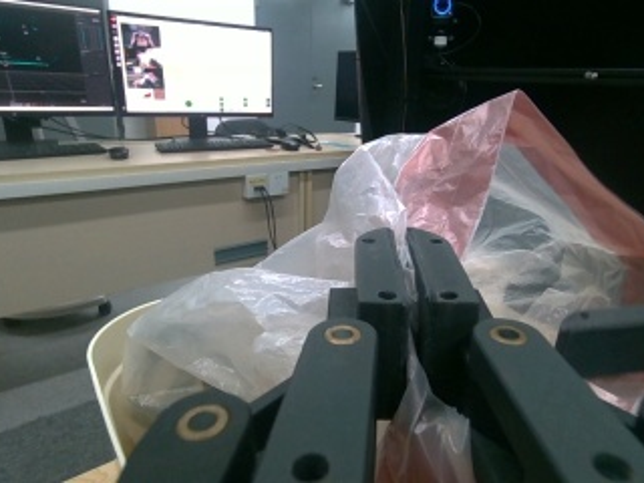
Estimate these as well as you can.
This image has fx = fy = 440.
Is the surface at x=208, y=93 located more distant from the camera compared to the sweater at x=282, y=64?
I can't find the sweater in this picture.
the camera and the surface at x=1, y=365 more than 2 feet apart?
Yes
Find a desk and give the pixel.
x=77, y=202
